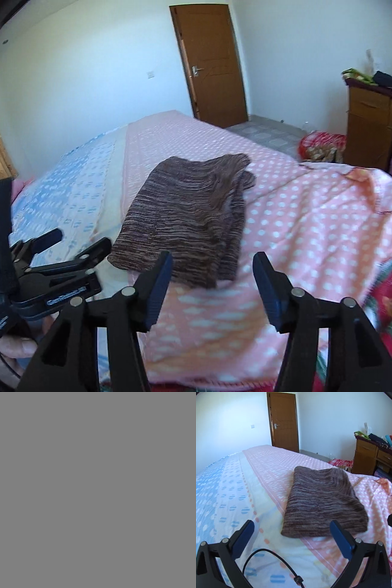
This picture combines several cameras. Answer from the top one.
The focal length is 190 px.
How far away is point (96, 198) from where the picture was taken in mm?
471

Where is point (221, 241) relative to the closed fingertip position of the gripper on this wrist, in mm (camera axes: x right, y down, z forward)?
(15, 4, 67)

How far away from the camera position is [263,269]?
87 millimetres

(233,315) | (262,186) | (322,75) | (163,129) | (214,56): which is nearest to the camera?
(233,315)

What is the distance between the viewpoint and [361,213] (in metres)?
0.199

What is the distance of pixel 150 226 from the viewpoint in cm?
27.1

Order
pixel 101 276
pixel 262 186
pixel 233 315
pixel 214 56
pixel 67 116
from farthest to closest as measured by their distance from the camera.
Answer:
1. pixel 214 56
2. pixel 67 116
3. pixel 262 186
4. pixel 101 276
5. pixel 233 315

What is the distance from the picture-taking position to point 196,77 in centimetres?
214.9

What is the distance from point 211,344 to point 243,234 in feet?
0.477

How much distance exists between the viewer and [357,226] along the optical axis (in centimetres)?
19.0

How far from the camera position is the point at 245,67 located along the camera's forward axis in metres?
2.258

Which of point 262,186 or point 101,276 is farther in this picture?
point 262,186

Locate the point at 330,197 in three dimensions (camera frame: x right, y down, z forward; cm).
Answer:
(21.5, -0.1, 24.1)

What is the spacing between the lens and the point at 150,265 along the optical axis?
0.223 meters

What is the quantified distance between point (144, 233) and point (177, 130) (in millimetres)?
616

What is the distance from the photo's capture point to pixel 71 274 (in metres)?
0.110

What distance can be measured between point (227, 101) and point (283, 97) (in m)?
0.870

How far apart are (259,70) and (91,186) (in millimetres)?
2599

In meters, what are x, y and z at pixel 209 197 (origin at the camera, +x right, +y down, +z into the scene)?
(0.022, 0.003, 0.287)

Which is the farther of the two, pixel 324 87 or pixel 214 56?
pixel 214 56

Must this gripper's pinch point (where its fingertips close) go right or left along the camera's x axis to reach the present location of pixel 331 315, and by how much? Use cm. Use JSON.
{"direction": "right", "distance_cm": 4.4}

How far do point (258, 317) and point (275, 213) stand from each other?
0.505 ft

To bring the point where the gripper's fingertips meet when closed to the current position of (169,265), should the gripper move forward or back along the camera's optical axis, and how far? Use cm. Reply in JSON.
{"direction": "back", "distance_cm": 2.3}

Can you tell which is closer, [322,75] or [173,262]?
[173,262]

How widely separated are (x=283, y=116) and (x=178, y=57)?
1.610 meters

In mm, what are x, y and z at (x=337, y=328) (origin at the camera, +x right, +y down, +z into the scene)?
(55, 52, 43)

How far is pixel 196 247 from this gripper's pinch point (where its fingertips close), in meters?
0.085
